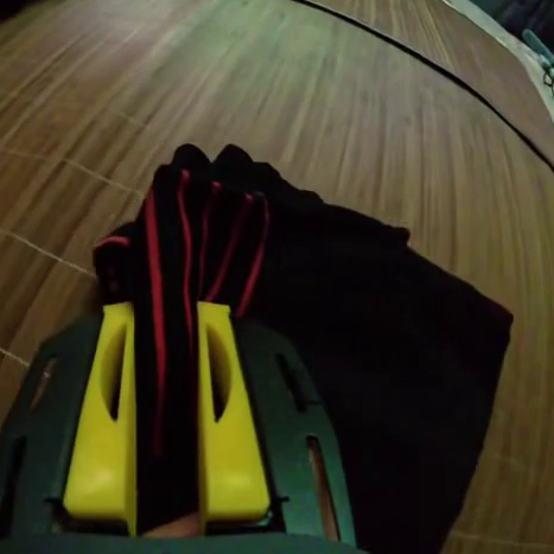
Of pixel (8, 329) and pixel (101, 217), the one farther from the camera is pixel (101, 217).
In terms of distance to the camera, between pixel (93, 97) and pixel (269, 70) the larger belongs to pixel (269, 70).
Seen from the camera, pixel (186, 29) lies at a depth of 279 millimetres.
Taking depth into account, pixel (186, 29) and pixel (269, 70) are 98 millimetres apart.
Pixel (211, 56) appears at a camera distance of 268 millimetres.
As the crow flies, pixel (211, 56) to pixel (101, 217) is 196 millimetres.
